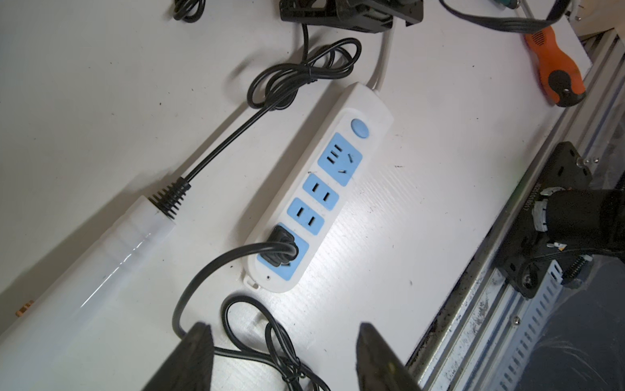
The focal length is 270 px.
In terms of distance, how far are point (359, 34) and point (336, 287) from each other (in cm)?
24.0

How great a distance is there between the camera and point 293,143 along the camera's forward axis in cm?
25.0

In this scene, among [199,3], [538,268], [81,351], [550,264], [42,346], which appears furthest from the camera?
[550,264]

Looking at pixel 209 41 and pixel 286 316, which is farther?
pixel 286 316

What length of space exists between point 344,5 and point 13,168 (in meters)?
0.25

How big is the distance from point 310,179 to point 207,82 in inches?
4.62

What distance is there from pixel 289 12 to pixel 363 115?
4.16 inches

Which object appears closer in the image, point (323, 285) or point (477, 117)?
point (323, 285)

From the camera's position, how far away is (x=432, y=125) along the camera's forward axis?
0.32 m

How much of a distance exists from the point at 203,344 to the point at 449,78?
35.3 cm

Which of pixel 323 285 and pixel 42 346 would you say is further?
pixel 323 285

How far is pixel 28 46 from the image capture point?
168mm

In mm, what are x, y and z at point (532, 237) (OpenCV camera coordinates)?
(267, 47, 365)

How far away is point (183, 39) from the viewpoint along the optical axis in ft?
0.69

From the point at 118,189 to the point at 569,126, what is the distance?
0.56 metres

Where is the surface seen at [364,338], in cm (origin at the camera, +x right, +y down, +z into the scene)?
(1.6, 4.3, 9.0)

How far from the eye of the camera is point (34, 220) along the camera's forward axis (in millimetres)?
172

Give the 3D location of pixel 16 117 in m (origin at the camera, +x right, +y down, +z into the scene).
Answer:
(-0.209, -0.052, 0.166)

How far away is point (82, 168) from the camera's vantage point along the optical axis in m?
0.18

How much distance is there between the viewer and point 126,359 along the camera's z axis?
7.76 inches

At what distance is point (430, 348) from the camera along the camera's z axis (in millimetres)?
319

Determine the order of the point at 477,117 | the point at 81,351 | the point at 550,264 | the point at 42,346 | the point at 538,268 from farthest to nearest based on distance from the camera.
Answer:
the point at 550,264
the point at 538,268
the point at 477,117
the point at 81,351
the point at 42,346

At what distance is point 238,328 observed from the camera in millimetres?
232
